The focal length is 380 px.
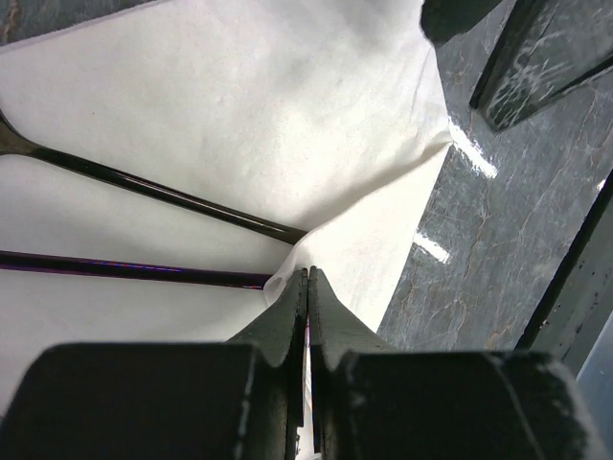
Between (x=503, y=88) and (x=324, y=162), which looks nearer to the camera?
(x=503, y=88)

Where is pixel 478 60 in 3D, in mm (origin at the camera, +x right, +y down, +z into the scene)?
(81, -83, 181)

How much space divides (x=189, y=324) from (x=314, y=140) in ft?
0.272

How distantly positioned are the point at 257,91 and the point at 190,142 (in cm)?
2.9

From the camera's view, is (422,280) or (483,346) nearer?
(422,280)

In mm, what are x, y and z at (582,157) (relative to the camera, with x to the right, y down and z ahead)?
(190, -52, 260)

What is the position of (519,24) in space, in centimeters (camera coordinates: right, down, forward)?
(4.4, -4.4, 7.8)

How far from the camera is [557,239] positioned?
0.896 ft

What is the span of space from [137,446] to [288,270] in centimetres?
11.9

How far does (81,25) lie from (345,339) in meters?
0.107

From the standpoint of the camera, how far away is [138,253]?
0.398 ft

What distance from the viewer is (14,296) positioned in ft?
0.356

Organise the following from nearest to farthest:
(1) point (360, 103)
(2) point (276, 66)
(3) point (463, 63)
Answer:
(2) point (276, 66), (1) point (360, 103), (3) point (463, 63)

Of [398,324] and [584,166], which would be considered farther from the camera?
[584,166]

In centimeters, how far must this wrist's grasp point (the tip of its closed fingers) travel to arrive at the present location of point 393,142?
6.9

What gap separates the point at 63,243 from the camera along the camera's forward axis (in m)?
0.110

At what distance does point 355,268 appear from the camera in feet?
0.547

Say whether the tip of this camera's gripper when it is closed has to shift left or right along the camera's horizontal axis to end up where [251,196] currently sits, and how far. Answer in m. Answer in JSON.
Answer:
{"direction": "left", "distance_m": 0.020}

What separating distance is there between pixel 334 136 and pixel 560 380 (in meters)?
0.126

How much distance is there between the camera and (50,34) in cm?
9.7

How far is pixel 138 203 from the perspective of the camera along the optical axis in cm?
11.7

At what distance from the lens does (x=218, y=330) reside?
0.143 m

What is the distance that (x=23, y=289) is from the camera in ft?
0.358

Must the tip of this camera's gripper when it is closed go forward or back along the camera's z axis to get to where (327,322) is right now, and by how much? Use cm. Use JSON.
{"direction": "back", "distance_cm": 5.5}

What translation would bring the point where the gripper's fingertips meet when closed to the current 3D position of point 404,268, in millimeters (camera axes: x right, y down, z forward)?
(50, 1, 45)

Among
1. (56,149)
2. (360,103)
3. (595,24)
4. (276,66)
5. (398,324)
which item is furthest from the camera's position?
(398,324)

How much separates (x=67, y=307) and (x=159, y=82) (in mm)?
75
